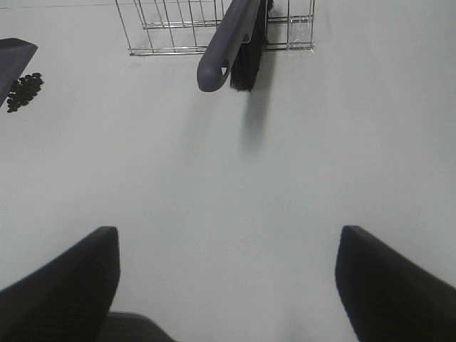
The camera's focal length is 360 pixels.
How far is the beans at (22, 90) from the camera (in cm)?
58.2
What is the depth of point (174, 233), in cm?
37.7
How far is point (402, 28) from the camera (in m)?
0.574
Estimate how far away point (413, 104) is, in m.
0.466
